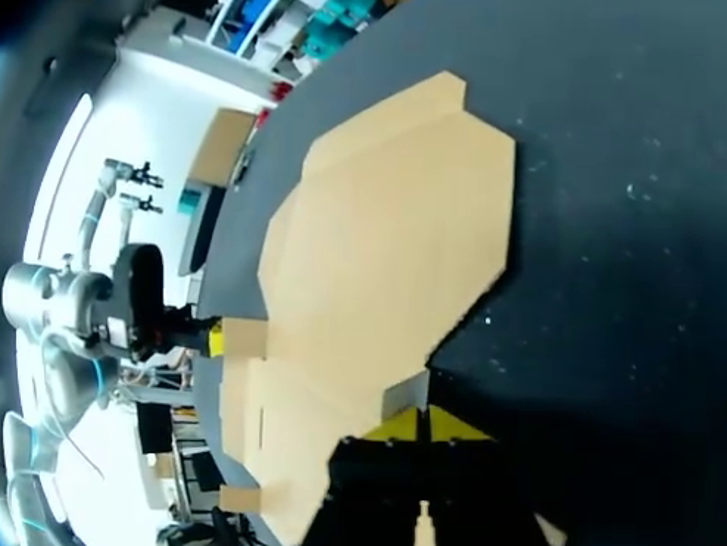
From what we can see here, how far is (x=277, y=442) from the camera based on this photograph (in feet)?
0.767

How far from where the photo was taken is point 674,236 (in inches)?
2.41

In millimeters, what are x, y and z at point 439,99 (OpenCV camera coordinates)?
(43, -112, 170)

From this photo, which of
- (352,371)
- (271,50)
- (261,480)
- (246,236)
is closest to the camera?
(352,371)

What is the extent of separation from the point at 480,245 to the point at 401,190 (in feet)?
0.227

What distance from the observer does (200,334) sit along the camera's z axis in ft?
0.841

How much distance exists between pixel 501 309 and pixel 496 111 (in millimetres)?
104

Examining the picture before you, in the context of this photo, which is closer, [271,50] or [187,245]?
[187,245]

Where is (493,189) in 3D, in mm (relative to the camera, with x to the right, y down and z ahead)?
(55, -37, 122)

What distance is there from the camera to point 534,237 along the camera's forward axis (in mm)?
106

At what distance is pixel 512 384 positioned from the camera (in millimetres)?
99

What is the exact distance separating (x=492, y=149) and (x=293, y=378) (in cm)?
20.5

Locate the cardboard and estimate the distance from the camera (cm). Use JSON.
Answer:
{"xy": [373, 250], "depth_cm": 18.1}

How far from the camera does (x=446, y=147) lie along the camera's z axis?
153mm

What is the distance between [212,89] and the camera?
8.859 ft

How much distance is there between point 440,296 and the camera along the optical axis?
0.133 m

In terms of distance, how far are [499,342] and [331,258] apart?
5.35 inches

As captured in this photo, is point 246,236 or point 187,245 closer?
point 246,236
